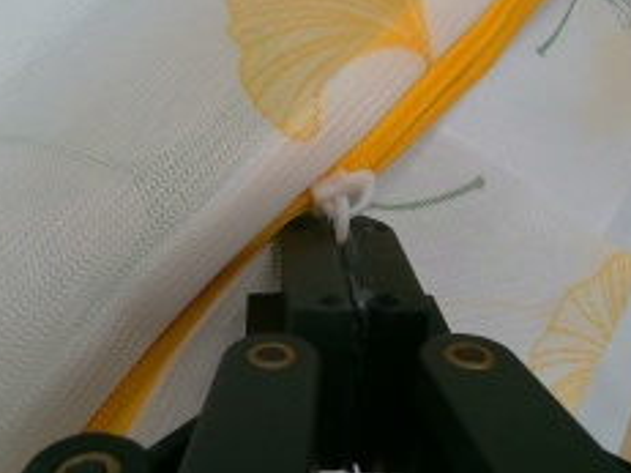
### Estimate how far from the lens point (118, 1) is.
122 mm.

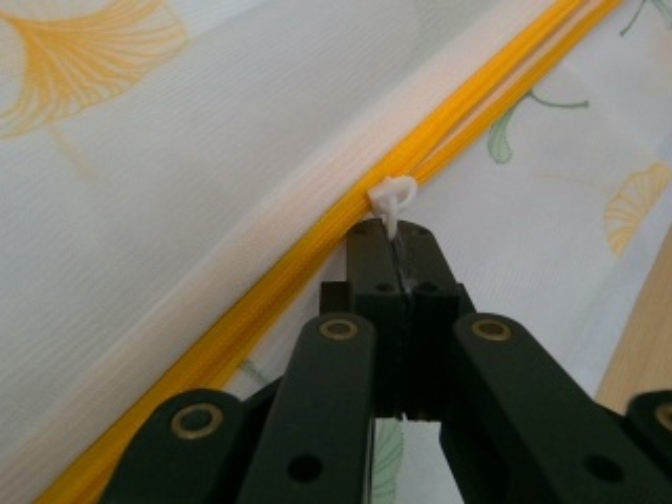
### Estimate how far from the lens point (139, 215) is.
94 mm.

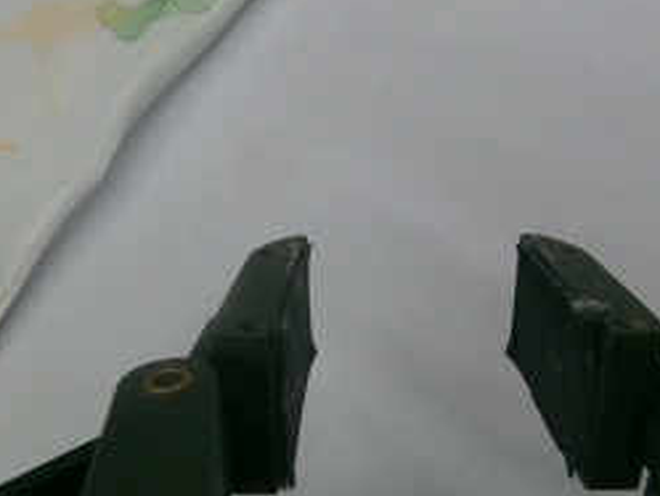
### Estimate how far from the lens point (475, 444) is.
138 mm.

